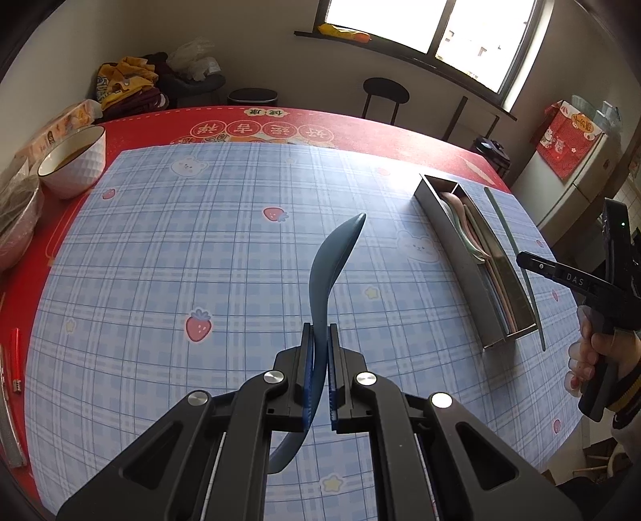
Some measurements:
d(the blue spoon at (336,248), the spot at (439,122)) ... 160.0 centimetres
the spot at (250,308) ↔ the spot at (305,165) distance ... 25.0 centimetres
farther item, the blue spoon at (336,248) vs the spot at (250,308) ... the spot at (250,308)
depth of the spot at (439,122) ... 121.0 centimetres
